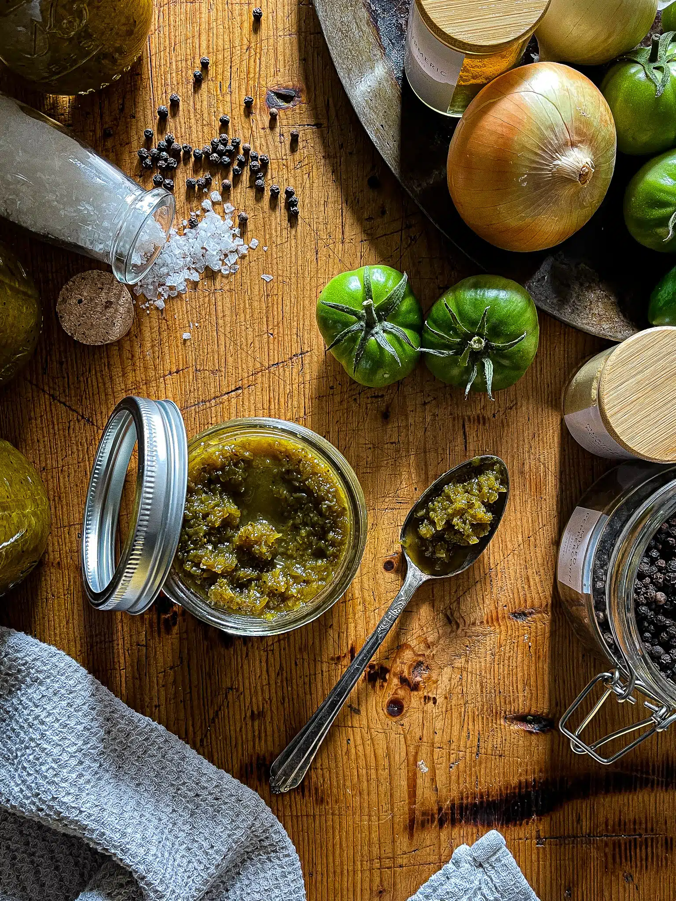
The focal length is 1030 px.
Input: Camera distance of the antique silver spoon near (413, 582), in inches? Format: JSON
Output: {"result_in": 15}
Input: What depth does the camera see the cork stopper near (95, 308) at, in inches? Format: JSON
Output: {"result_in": 16}
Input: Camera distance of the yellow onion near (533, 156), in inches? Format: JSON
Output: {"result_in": 14}
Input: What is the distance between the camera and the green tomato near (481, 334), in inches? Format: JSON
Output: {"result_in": 15}
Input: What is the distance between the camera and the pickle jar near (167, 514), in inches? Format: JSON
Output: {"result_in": 14}
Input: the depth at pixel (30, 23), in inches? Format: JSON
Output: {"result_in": 13}
